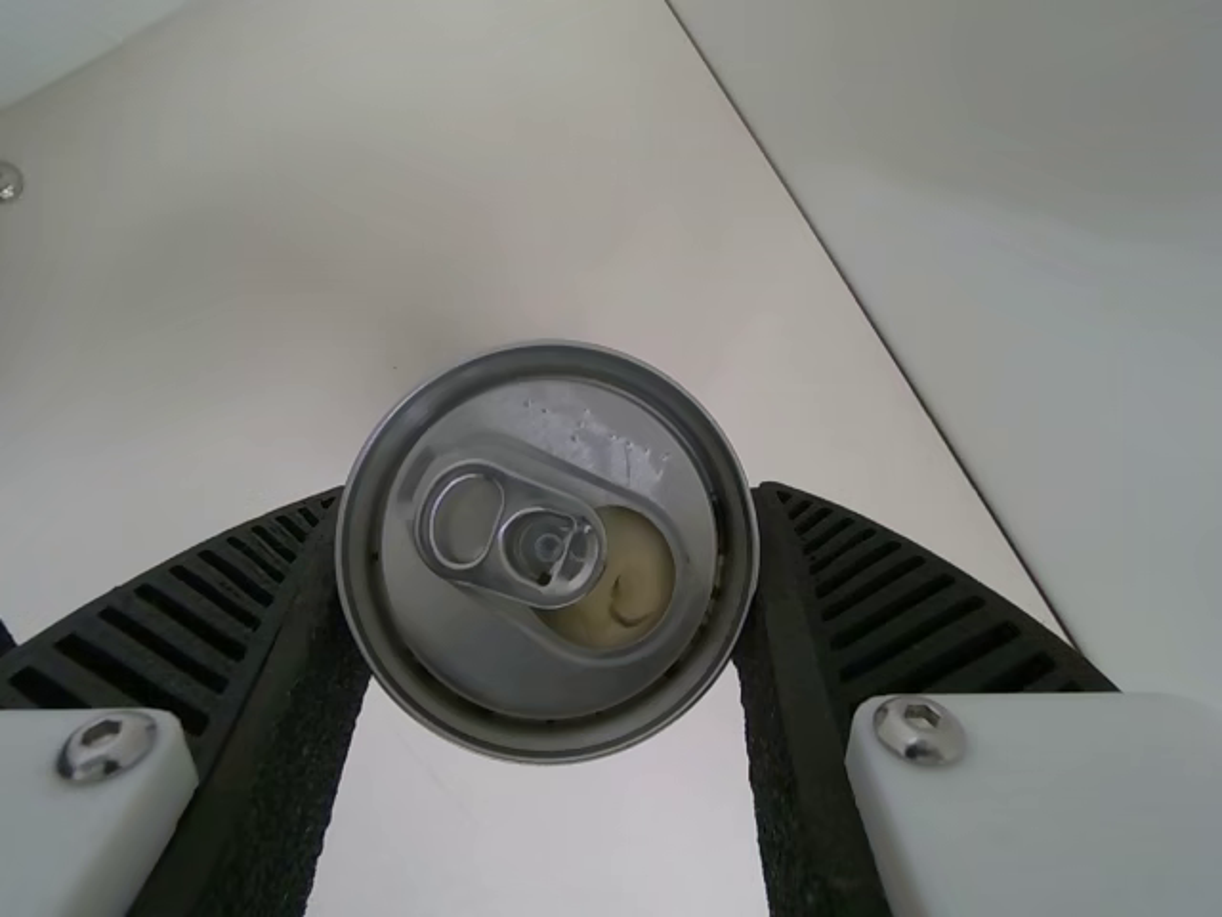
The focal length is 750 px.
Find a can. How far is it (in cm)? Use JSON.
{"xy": [548, 539], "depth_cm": 9.7}
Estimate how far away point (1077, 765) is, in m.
0.060
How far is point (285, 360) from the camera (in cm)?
24.3
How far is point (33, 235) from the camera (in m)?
0.238
